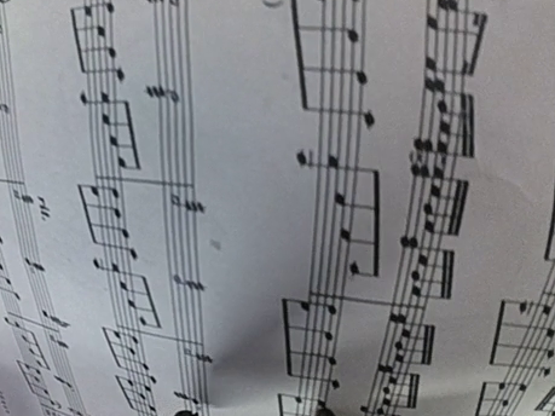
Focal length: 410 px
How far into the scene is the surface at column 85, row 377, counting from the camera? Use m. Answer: 0.11 m
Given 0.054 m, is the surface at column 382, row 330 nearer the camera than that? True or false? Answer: false
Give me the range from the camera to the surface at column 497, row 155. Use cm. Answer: 6 cm
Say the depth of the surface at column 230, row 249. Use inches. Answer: 3 in
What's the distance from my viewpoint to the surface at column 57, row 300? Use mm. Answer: 98 mm
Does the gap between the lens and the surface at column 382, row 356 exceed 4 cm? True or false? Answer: true
